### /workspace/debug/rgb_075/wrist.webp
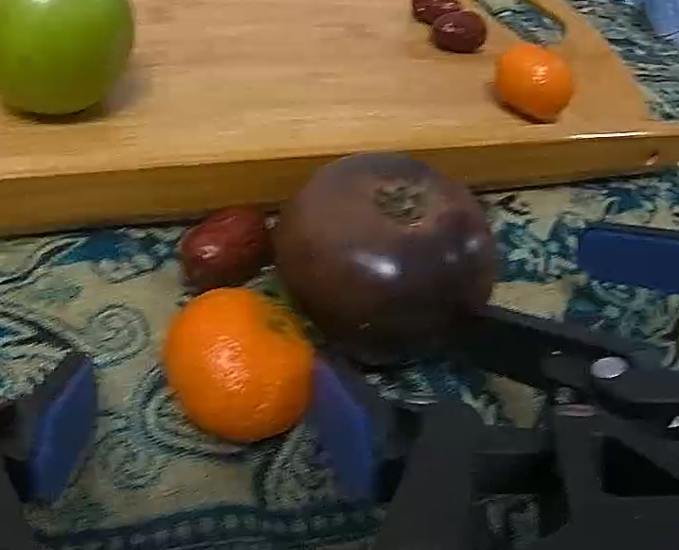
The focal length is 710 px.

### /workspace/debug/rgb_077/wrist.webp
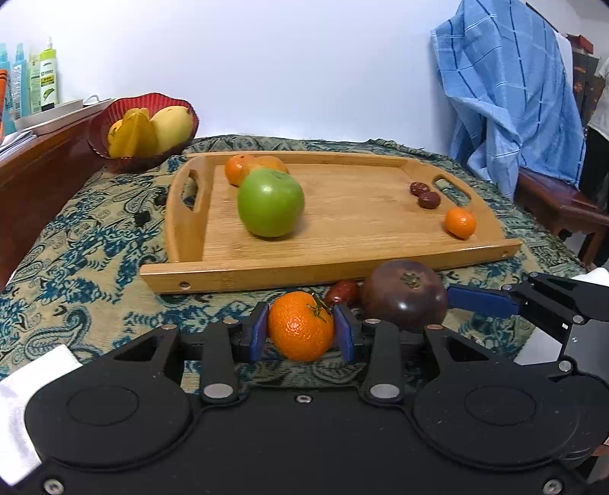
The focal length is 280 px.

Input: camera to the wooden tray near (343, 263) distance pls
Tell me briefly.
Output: It's about 21.3 centimetres away.
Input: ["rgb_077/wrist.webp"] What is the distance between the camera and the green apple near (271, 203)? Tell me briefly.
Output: I'd estimate 23.0 centimetres.
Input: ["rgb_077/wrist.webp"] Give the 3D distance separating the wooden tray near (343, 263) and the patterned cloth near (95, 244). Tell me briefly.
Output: 25.1 centimetres
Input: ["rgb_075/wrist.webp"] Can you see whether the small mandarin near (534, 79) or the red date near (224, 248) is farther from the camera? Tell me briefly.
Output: Probably the small mandarin.
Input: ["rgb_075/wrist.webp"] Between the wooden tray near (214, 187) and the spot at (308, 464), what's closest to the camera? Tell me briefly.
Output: the spot at (308, 464)
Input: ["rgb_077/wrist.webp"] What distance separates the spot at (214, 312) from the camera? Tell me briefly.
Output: That's 19.6 centimetres.
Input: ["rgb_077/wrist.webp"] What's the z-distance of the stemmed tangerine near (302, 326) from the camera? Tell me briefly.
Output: 13.0 centimetres from the camera.
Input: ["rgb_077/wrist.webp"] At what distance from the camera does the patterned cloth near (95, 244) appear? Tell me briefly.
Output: 24.2 centimetres or so.
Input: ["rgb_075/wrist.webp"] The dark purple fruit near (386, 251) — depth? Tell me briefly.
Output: About 18.9 centimetres.
